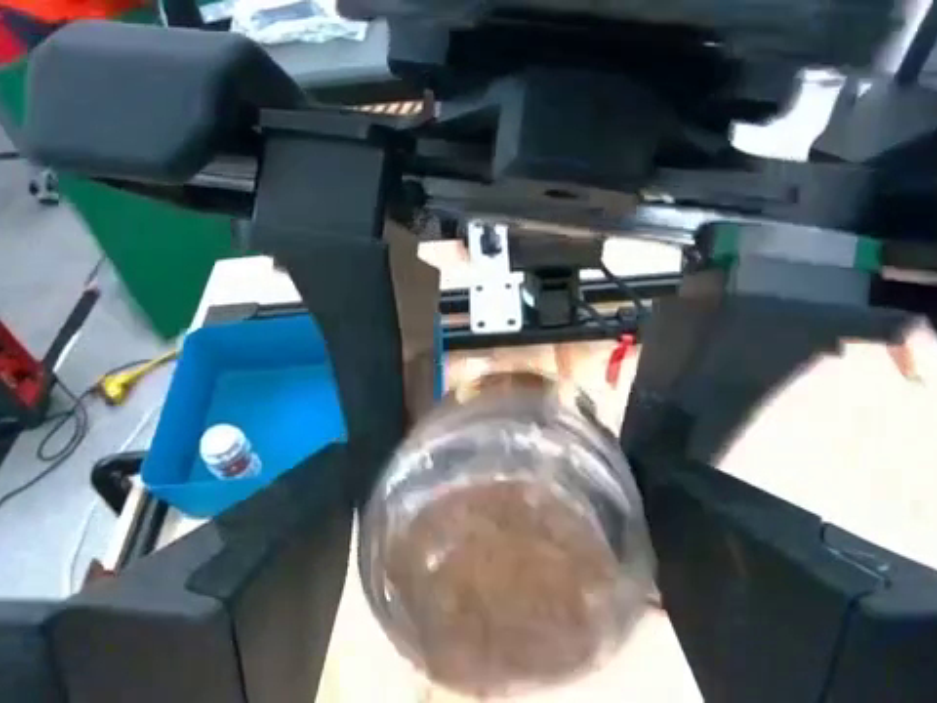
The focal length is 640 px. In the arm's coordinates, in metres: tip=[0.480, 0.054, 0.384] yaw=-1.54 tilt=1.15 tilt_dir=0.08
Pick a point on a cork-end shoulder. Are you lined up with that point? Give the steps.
Cork-end shoulder: at (393, 557)
Spot straight below the gripper: (497, 467)
Error right in the image ≈ -0.016 m
Error up in the image ≈ -0.023 m
Image right, in the arm's axes = (cos(yaw), sin(yaw)) = (cos(-1.54), sin(-1.54)) = (0.031, -1.000)
Image up, in the arm's axes = (-sin(yaw), cos(yaw)) = (1.000, 0.031)
Move = error right × image right + error up × image up = -0.016 × (0.031, -1.000) + (-0.023) × (1.000, 0.031) = (-0.023, 0.015) m
New position = tip + move = (0.480, 0.054) + (-0.023, 0.015) = (0.457, 0.069) m
Distance to move = √((-0.023)² + 0.015²) = 0.027 m
Lined up (within 0.02 m)? 0.027 ≥ 0.02, so no
